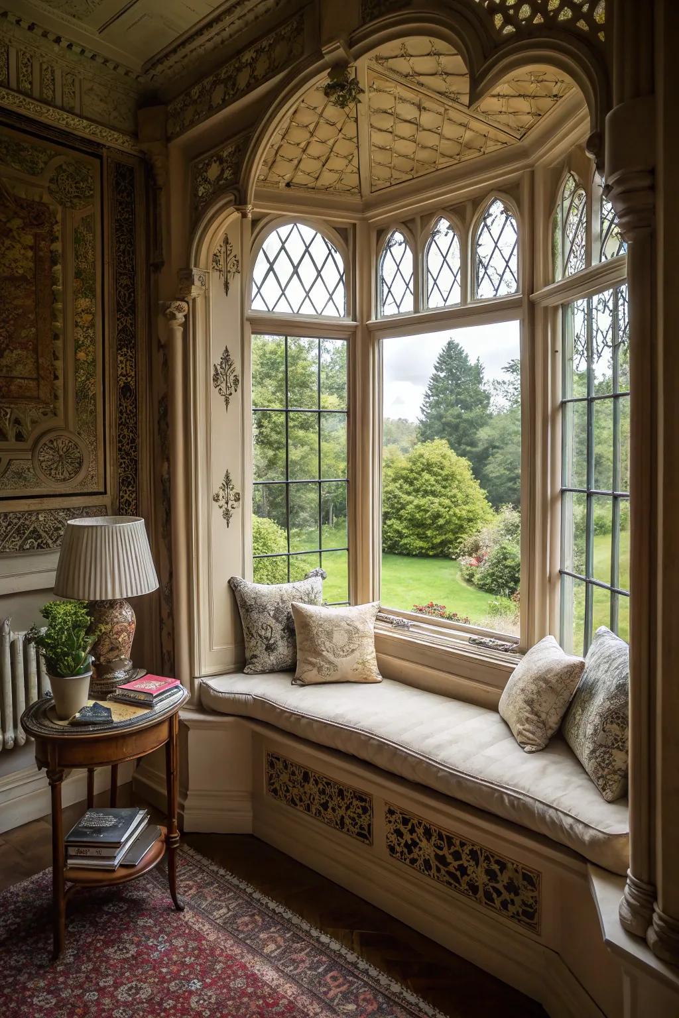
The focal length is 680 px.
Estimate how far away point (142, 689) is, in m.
2.706
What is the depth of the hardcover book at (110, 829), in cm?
259.2
